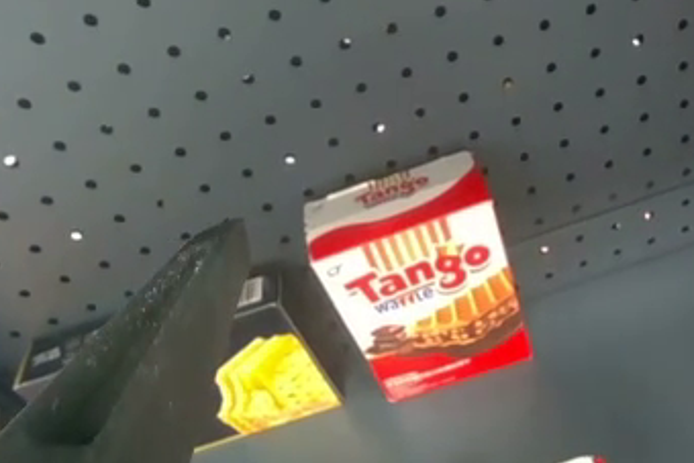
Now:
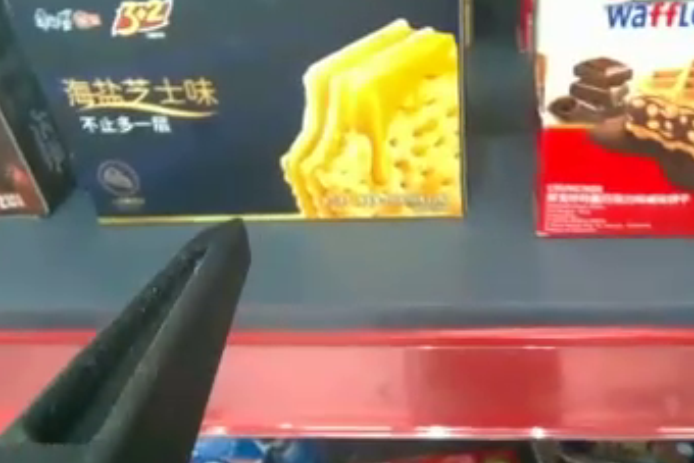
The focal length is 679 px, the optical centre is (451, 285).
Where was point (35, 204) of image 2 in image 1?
out of view
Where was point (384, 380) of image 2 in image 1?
out of view
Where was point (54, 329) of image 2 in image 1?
out of view
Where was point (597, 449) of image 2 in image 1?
out of view
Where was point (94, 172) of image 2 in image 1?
out of view
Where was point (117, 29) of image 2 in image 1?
out of view
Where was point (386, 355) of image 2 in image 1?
out of view
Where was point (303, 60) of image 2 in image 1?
out of view
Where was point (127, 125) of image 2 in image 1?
out of view
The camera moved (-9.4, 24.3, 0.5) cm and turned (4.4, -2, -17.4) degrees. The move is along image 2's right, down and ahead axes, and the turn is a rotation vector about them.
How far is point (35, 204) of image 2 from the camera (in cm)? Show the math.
In image 1: out of view, so can't triangulate
Depth by eye ≈ 29.5 cm
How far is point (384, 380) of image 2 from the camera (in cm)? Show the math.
In image 1: out of view, so can't triangulate
Depth by eye ≈ 24.0 cm
